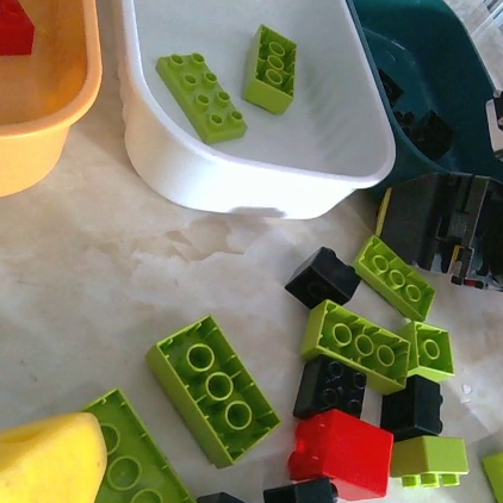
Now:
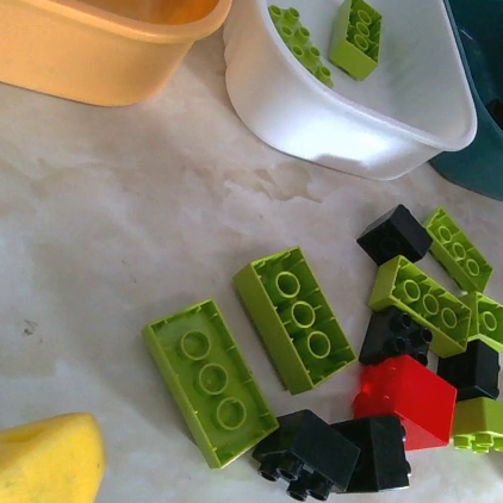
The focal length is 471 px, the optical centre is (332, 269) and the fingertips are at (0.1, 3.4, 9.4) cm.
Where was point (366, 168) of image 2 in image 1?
[285, 213]
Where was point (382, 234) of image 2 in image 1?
[307, 279]
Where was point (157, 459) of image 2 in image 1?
out of view
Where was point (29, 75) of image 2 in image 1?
out of view
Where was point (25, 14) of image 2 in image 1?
out of view
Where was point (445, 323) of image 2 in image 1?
[381, 362]
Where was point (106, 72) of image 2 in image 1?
out of view
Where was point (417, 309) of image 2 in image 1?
[349, 353]
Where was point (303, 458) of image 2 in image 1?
out of view
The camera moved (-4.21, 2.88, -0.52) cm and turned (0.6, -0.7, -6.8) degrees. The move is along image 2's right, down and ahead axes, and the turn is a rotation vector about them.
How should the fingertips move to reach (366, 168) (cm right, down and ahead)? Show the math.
In image 1: (285, 213)
Lens distortion: small
With the camera's turn undone = (285, 213) rotated by (-0.6, 0.7, 6.8) degrees = (297, 213)
Parallax in x = 297 - 366 = -69 px
Pixels from centre = 297 - 332 = -35 px
Depth = (focal length * move right - pixels from centre * move ahead) / parallax = (471 * (-4.21) - (-35) * (-0.52)) / (-69) = (-1982.91 - 18.2) / (-69) = -2001.11 / (-69) = 29.0 cm
Right of the camera = (x - centre x) * depth / focal length = (366 - 332) * 29.0 / 471 = 2.1 cm
Down from the camera = (y - centre y) * depth / focal length = (168 - 269) * 29.0 / 471 = -6.2 cm
Offset = (right, down, depth) - fingertips = (2.1, -6.2, 29.0) - (0.1, 3.4, 9.4) = (2.0, -9.6, 19.6) cm
Between the fingers? no
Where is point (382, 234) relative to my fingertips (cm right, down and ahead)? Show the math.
In image 1: (307, 279)
Lens distortion: small
With the camera's turn undone = (307, 279) rotated by (-0.6, 0.7, 6.8) degrees = (311, 281)
Parallax in x = 311 - 382 = -71 px
Pixels from centre = 311 - 332 = -21 px
Depth = (focal length * move right - pixels from centre * move ahead) / parallax = (471 * (-4.21) - (-21) * (-0.52)) / (-71) = (-1982.91 - 10.92) / (-71) = -1993.83 / (-71) = 28.1 cm
Right of the camera = (x - centre x) * depth / focal length = (382 - 332) * 28.1 / 471 = 3.0 cm
Down from the camera = (y - centre y) * depth / focal length = (234 - 269) * 28.1 / 471 = -2.1 cm
Offset = (right, down, depth) - fingertips = (3.0, -2.1, 28.1) - (0.1, 3.4, 9.4) = (2.9, -5.5, 18.7) cm
Between the fingers? no
